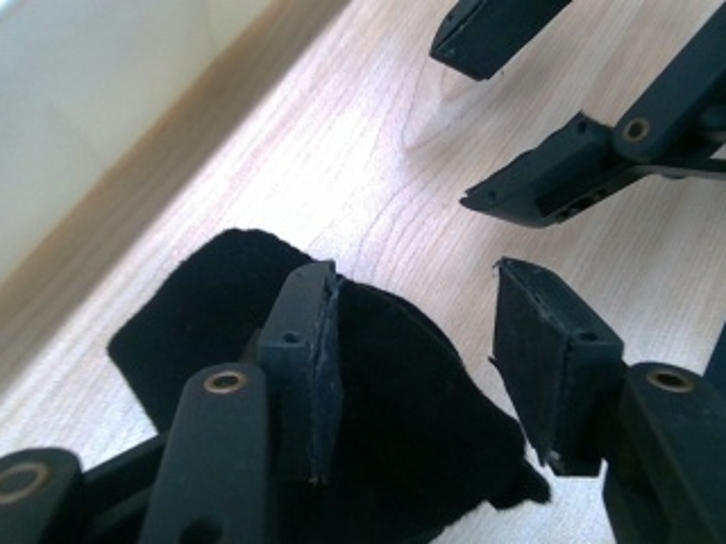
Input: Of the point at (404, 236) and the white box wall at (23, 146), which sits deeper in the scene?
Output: point at (404, 236)
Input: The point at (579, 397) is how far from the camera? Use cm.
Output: 6.9
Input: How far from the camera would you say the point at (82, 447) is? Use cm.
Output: 14.7
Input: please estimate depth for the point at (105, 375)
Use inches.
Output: 6.0
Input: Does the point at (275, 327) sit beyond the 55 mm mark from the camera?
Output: yes
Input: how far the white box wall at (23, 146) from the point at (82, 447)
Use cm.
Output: 8.7
